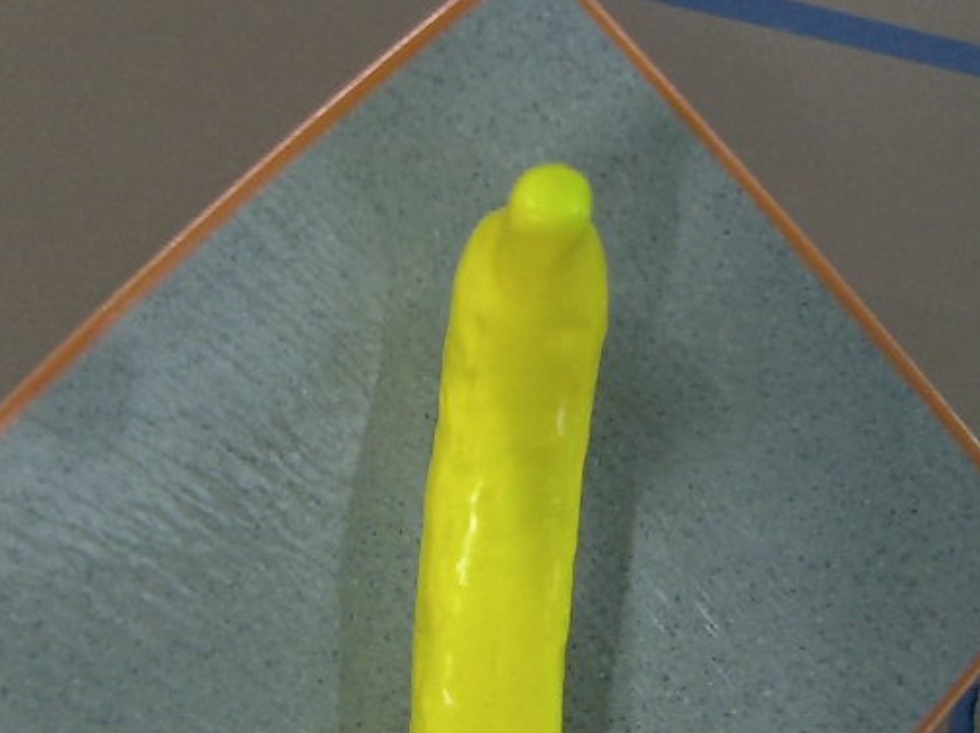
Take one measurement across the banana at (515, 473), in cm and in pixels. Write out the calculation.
True span ≈ 3.4 cm
Edge pixels: (430, 464), (581, 480)
Apparent span = sqrt((581 - 430)^2 + (480 - 464)^2) = 152 px
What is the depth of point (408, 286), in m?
0.204
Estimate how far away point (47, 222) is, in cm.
23.2
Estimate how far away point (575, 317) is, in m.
0.183
